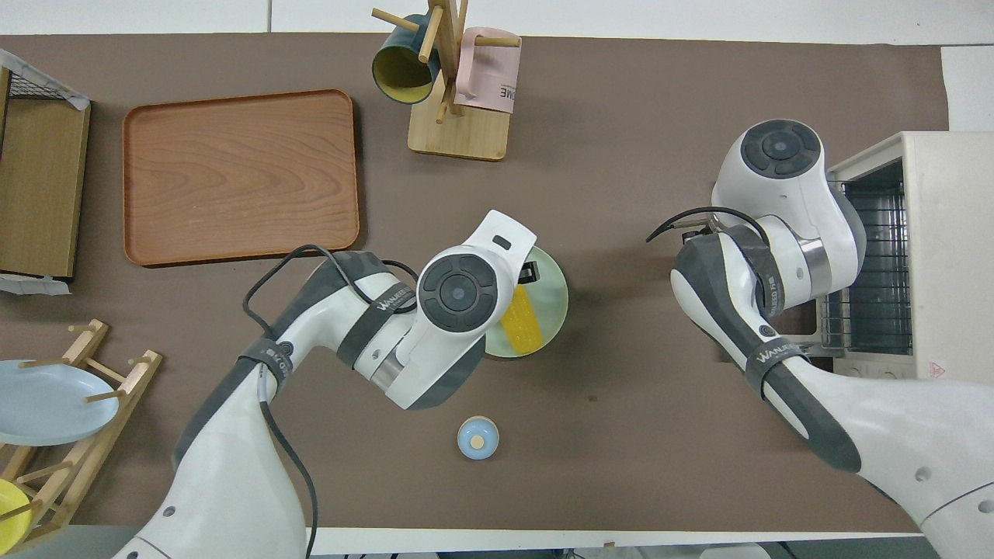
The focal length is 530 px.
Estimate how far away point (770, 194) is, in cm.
50.7
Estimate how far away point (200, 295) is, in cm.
84.3
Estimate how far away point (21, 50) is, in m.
0.885
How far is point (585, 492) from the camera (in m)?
0.819
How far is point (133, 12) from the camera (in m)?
0.889
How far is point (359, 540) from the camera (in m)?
0.816
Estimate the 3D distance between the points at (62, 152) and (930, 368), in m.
1.279
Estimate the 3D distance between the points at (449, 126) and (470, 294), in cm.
48.6
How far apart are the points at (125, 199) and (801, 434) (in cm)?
97.5
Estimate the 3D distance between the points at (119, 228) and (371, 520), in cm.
61.3
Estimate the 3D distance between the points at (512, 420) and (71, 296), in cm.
72.8
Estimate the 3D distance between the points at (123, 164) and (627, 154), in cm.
81.7
